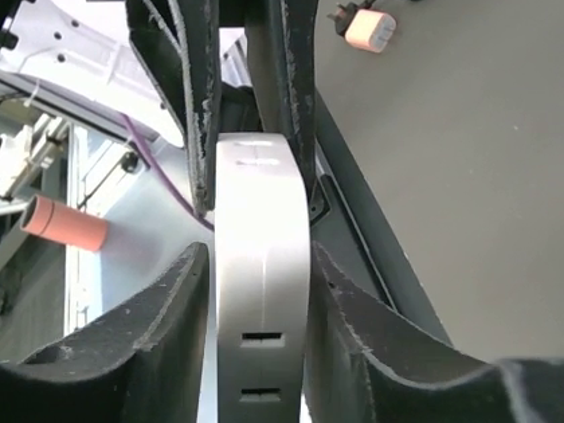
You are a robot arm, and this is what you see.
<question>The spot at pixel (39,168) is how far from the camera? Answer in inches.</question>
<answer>It's about 55.1 inches away.</answer>
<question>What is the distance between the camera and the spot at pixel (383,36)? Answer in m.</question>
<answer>The spot at pixel (383,36) sits about 0.590 metres away.</answer>
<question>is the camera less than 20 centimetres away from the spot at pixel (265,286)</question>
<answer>Yes.</answer>
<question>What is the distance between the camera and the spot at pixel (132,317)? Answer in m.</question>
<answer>0.092 metres, roughly.</answer>
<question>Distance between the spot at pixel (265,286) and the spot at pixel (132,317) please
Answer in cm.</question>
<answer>Close to 2.4 centimetres.</answer>
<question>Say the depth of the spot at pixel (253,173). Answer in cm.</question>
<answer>The camera is 10.5 centimetres from the spot at pixel (253,173).</answer>
